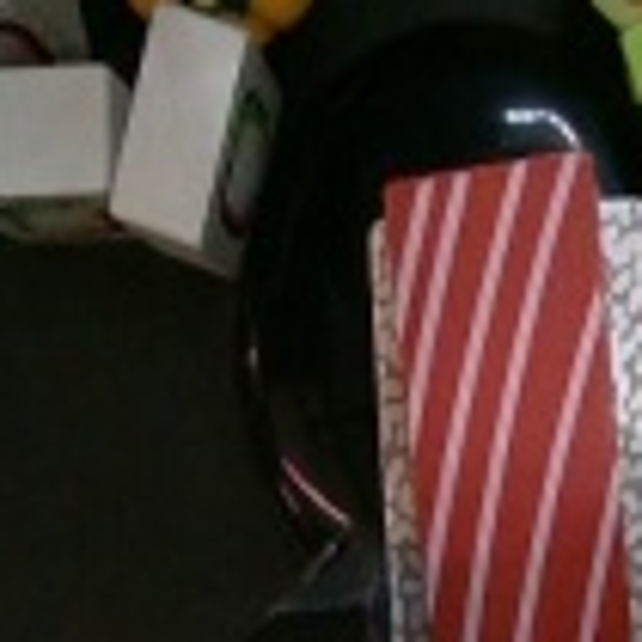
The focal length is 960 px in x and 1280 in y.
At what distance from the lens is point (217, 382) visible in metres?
0.249

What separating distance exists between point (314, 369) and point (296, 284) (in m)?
0.016

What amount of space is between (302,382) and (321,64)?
0.065 meters

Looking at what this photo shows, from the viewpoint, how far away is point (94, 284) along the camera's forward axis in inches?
10.15

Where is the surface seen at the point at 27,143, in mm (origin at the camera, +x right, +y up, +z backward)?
(-61, 28, -220)

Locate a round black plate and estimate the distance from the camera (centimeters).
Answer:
(473, 131), 23.1 centimeters

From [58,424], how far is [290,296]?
0.219 ft

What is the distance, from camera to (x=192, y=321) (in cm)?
25.2

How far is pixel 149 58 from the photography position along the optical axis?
0.218m

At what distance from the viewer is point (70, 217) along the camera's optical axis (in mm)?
234

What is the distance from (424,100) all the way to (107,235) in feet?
0.269

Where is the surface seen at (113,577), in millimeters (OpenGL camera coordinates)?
(-51, -49, -247)

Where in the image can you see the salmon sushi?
[522, 559]

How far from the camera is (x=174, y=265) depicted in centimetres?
25.4

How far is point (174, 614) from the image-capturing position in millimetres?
243

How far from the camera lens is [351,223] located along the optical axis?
0.768ft
